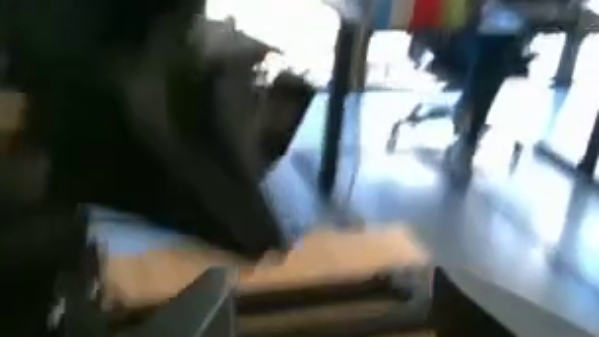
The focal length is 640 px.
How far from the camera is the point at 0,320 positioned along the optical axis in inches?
17.35

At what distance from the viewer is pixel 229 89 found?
0.789 feet

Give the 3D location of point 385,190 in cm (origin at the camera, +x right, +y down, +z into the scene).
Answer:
(37.2, 9.5, 278.4)

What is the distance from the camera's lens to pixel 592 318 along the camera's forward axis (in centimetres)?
204.3

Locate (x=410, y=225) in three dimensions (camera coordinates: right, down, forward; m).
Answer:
(0.435, 0.224, 2.506)

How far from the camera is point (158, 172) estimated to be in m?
0.208

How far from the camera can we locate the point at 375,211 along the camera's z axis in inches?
101.71

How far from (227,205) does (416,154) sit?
301.2 centimetres

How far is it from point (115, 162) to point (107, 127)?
13 millimetres

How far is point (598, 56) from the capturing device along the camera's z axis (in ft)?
12.961

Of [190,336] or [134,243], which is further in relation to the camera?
[134,243]

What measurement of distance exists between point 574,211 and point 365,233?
229.6 centimetres

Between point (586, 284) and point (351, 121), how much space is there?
1.594 m

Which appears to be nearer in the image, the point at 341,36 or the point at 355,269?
the point at 355,269

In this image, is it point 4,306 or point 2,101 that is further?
point 4,306

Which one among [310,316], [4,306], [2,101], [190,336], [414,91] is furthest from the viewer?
[414,91]

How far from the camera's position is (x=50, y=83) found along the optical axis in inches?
8.07

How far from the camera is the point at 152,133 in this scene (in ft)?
0.681

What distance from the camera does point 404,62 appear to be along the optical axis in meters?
3.667

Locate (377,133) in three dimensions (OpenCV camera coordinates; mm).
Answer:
(409, -185, 3382)

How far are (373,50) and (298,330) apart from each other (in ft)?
10.490

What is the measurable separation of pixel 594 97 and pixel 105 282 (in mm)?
3907

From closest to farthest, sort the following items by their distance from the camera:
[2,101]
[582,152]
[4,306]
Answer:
1. [2,101]
2. [4,306]
3. [582,152]
